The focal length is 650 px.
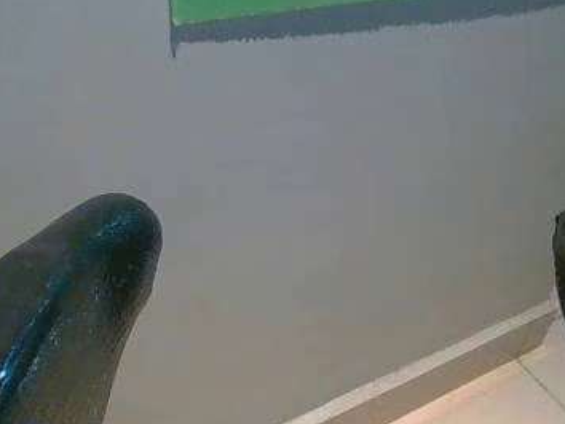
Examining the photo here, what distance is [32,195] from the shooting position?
1.441ft

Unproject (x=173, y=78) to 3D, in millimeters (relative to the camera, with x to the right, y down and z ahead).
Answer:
(-72, -88, 432)

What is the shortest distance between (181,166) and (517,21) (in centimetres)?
32.4

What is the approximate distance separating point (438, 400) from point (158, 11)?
78.1 centimetres

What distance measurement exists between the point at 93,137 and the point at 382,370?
23.01 inches

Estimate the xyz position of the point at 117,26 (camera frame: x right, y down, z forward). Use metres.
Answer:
(-0.099, -0.112, 0.391)

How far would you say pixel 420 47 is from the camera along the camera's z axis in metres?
0.525

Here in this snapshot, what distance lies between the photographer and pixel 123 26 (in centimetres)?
39.4

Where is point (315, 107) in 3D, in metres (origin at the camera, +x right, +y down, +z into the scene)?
(0.026, -0.082, 0.512)

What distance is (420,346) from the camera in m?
0.900

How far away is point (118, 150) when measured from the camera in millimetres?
449

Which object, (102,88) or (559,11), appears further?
(559,11)

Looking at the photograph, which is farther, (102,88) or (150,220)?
(102,88)

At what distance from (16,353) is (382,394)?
0.881m

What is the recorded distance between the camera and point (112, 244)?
8.8 centimetres

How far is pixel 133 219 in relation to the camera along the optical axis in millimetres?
97

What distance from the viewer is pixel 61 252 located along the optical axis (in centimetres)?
7.9

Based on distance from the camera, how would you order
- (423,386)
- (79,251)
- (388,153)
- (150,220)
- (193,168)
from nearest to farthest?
(79,251) < (150,220) < (193,168) < (388,153) < (423,386)

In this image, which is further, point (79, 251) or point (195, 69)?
point (195, 69)

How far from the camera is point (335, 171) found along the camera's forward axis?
0.575 m

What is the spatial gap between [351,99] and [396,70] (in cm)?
4.5

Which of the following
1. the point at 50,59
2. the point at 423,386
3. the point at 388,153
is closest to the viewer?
the point at 50,59

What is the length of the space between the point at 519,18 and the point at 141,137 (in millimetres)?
349
